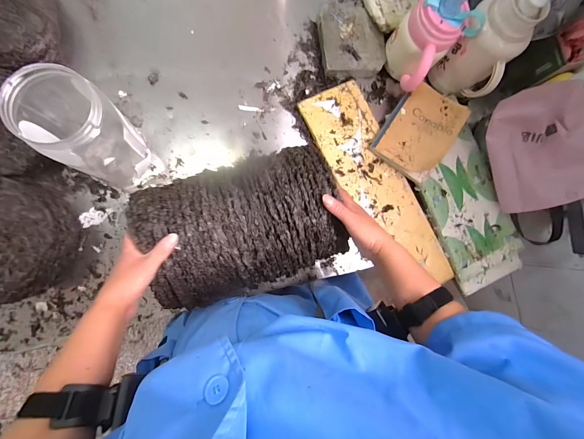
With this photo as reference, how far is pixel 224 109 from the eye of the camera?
0.60 m

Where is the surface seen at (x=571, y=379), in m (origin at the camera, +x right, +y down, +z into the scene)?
(0.255, 0.146, 0.257)

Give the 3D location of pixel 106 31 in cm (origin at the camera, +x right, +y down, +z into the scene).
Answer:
(-38.6, -39.2, 58.7)

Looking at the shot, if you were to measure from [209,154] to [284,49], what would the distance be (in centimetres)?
29.2

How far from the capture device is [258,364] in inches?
8.86

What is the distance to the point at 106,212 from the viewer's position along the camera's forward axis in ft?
1.82

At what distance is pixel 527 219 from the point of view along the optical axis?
2.393ft

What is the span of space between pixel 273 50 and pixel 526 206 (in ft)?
2.12

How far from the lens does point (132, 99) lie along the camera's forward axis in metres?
0.58

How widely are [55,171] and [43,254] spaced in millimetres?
182

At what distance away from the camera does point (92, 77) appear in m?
0.56

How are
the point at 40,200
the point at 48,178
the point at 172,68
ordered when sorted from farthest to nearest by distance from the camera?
the point at 172,68 > the point at 48,178 > the point at 40,200

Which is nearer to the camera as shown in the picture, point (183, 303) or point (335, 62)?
point (183, 303)

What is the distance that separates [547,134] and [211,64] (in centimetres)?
72.3

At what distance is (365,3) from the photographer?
2.039 feet

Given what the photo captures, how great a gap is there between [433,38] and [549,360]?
0.56 m

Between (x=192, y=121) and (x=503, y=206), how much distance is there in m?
0.71

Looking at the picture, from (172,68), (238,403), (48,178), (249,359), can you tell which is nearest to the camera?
(238,403)

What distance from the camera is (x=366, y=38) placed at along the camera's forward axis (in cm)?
63.4

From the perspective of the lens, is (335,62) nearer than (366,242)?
No

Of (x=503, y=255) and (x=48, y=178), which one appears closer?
(x=48, y=178)

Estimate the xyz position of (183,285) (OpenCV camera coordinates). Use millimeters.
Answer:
(-152, 92, 396)

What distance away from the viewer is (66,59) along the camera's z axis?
56.5 centimetres
